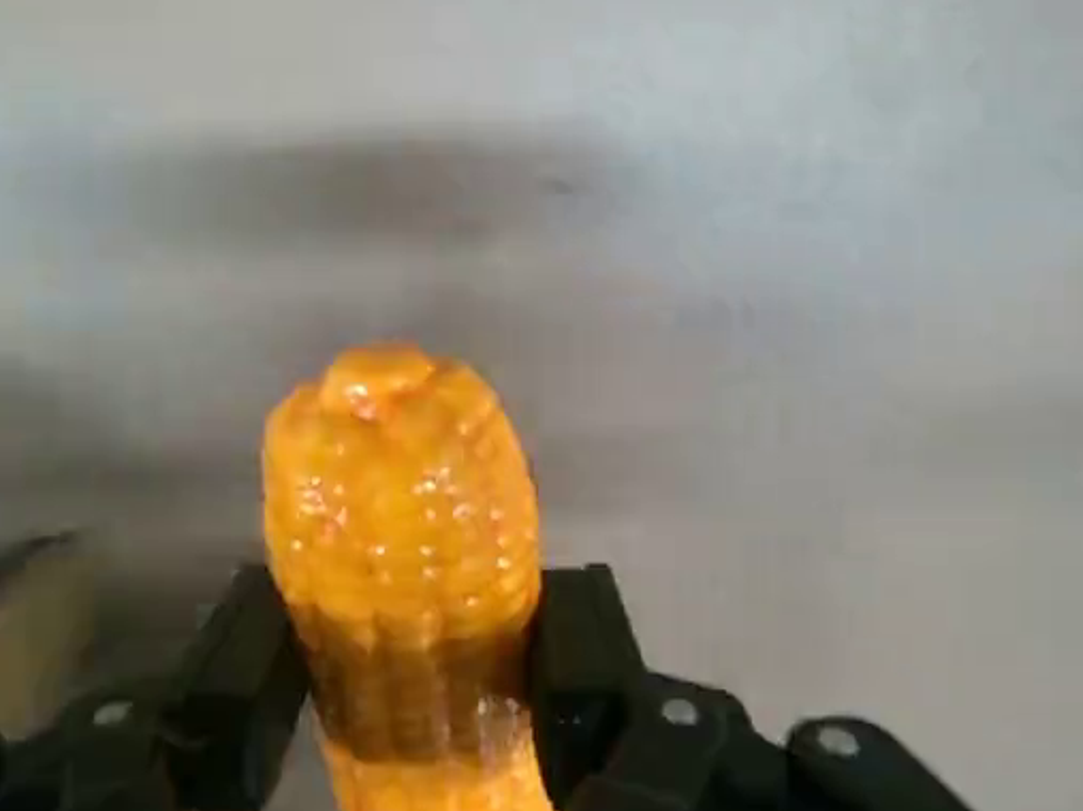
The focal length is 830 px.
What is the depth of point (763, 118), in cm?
22.8
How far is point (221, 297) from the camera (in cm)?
25.0
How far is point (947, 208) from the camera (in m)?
0.230
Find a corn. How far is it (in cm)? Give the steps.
Position in the image: (409, 547)
Endpoints: (285, 605), (539, 589)
Size in the image = sqrt((539 - 285)^2 + (605 - 589)^2) = 255 px
Actual size: about 3.8 cm
Distance from the camera = focal length * actual size / size in the image = 830 * 3.8 / 255 = 12.4 cm
